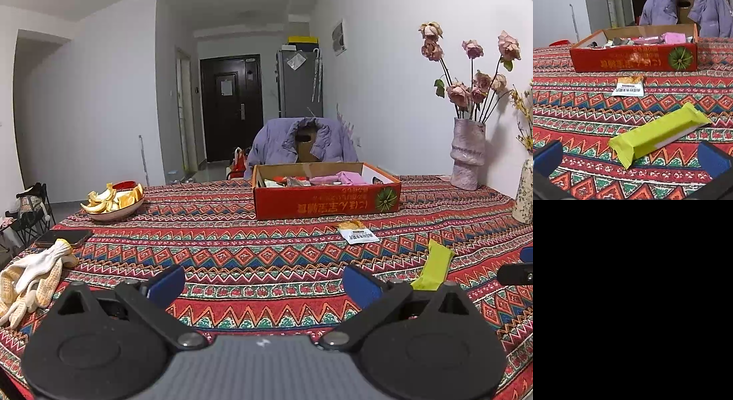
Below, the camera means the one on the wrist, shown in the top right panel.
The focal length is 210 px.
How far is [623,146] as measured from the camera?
271mm

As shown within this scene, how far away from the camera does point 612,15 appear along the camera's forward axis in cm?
380.9

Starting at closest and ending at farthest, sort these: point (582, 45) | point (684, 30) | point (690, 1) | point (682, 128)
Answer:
point (682, 128) < point (582, 45) < point (684, 30) < point (690, 1)

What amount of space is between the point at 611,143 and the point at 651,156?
5.8 centimetres

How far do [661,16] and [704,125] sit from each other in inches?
44.11

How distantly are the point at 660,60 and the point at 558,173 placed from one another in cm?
33.5

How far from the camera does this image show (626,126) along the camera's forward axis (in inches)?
13.13

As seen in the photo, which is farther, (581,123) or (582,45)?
(582,45)

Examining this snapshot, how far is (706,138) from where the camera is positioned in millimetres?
283

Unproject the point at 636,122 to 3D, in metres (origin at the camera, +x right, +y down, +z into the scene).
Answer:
(0.005, 0.037, 0.340)

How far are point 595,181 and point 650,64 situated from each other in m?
0.322

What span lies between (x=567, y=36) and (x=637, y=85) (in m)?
2.983

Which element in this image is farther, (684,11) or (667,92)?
(684,11)

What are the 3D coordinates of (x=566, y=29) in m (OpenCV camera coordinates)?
(-1.026, -1.085, 2.996)

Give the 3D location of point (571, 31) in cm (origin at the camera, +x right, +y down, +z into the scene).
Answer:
(-93.7, -104.0, 300.4)

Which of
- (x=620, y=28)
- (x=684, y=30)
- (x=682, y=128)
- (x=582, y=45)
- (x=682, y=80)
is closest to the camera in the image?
(x=682, y=128)

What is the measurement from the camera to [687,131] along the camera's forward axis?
0.296 meters

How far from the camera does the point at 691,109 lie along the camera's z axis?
0.328 metres

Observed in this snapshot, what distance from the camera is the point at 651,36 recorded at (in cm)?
67.6

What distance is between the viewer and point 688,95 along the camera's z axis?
0.389 metres

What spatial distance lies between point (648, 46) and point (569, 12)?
2818 millimetres

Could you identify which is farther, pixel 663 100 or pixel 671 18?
pixel 671 18

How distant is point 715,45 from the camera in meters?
0.623
